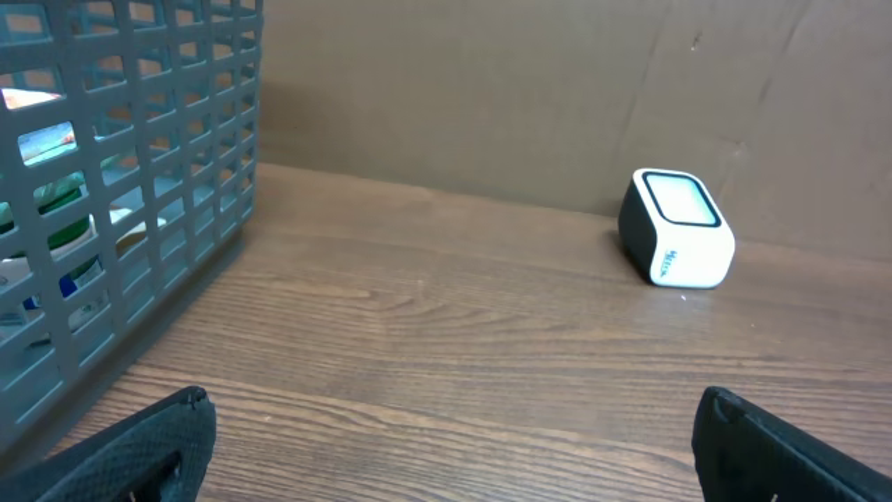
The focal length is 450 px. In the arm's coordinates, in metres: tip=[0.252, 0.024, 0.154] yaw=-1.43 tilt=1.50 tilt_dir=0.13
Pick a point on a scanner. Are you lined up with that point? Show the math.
Scanner: at (675, 227)
Spot straight below the gripper: below the picture
Error right in the picture ≈ 0.251 m
Error up in the picture ≈ 0.348 m
Picture right, in the arm's axes = (cos(yaw), sin(yaw)) = (cos(-1.43), sin(-1.43)) = (0.140, -0.990)
Picture up, in the arm's axes = (-sin(yaw), cos(yaw)) = (0.990, 0.140)
Move = error right · picture right + error up · picture up = 0.251 · (0.140, -0.990) + 0.348 · (0.990, 0.140) = (0.380, -0.200) m
New position = tip + move = (0.252, 0.024) + (0.380, -0.200) = (0.632, -0.176) m
Distance to move = √(0.380² + (-0.200)²) = 0.429 m
Lined up (within 0.02 m)? 0.429 ≥ 0.02, so no
